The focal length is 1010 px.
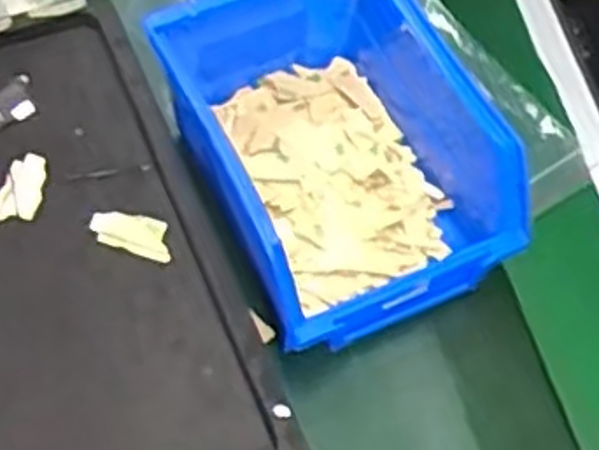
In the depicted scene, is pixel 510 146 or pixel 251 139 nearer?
pixel 510 146

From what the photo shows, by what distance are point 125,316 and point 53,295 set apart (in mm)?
31

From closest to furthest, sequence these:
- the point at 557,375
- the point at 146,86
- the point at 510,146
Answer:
the point at 510,146, the point at 557,375, the point at 146,86

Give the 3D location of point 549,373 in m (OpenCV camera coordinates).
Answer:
(0.100, 0.060, 0.424)

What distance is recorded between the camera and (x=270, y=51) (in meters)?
0.461

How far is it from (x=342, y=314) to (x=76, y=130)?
0.153 m

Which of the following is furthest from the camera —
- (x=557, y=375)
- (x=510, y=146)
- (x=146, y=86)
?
(x=146, y=86)

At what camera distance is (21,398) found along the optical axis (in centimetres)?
38.3

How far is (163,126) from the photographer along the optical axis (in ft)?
1.511

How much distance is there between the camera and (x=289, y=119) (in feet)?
1.504

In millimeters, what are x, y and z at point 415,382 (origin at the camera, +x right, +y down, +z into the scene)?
(46, 63, 414)

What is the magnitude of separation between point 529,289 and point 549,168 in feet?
0.219

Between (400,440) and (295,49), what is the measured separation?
0.599ft

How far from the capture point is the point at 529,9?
1.775ft

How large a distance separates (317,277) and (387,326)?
35mm

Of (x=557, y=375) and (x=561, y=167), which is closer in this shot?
(x=557, y=375)

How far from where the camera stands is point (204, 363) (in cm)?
39.7

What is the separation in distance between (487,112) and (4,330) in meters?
0.208

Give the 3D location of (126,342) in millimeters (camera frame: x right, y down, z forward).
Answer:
(-69, 47, 399)

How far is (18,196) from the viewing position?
429 millimetres

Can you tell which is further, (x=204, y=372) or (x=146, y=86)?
(x=146, y=86)

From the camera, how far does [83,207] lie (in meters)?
0.427

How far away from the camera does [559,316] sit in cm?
43.5
